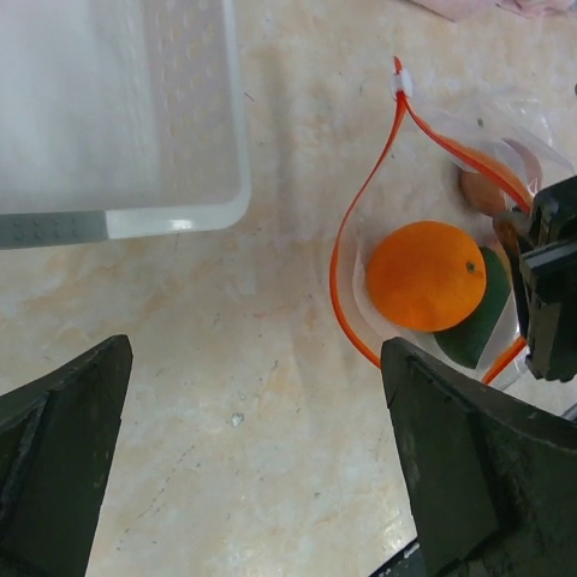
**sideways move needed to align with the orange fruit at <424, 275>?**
That's 0.111 m right.

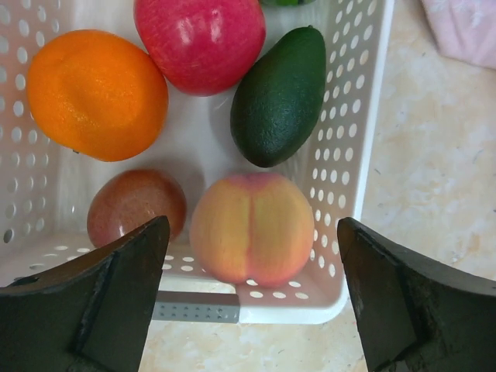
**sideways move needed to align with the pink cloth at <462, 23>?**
That's 0.167 m right.

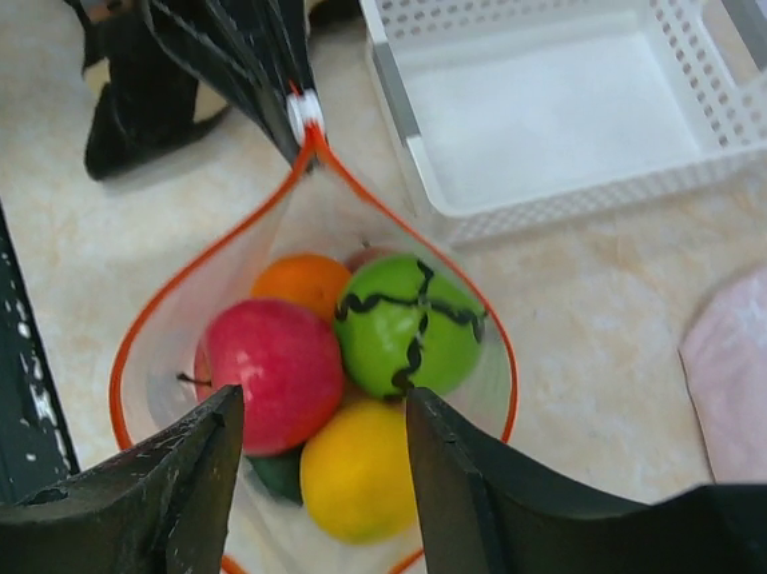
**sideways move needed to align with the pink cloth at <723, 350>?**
That's 0.291 m right.

